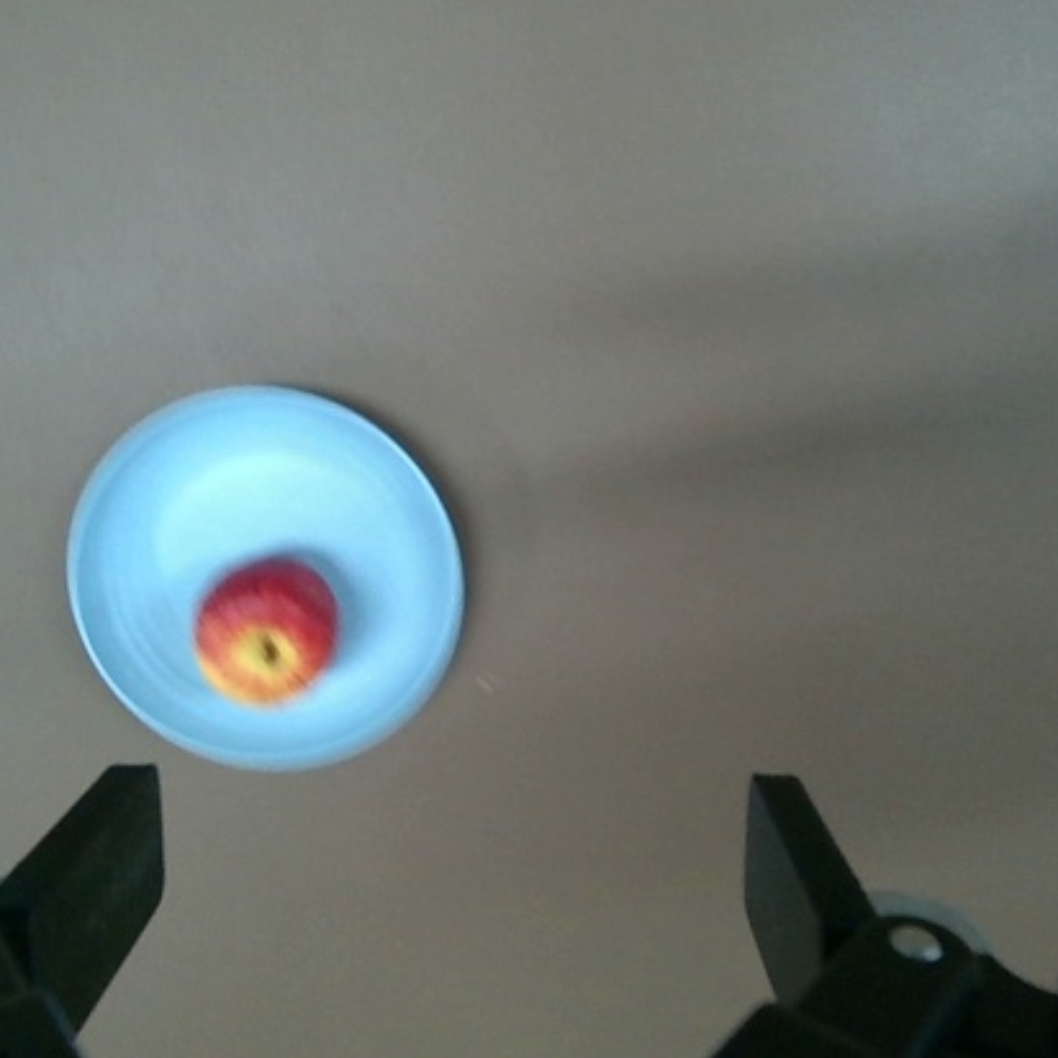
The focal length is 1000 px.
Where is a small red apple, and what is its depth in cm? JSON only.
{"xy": [268, 625], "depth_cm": 47.2}
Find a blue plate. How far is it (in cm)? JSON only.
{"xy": [229, 481], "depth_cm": 51.8}
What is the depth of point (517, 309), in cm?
51.3
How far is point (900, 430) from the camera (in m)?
0.53
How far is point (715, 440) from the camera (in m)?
0.53
